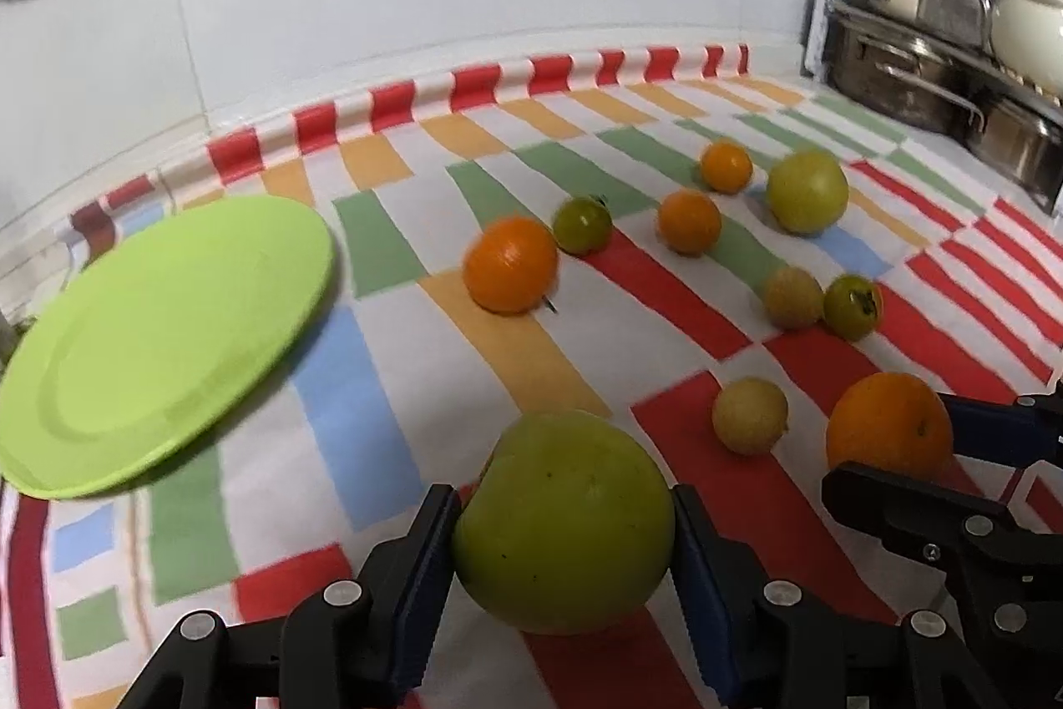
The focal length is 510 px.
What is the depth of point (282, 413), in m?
0.176
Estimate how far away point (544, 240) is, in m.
0.203
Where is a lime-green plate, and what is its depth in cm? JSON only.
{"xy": [179, 320], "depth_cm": 21.0}
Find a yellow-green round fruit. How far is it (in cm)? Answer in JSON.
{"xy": [750, 414], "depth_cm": 15.6}
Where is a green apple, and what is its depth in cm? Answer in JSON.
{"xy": [564, 534], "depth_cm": 9.0}
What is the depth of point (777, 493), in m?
0.157
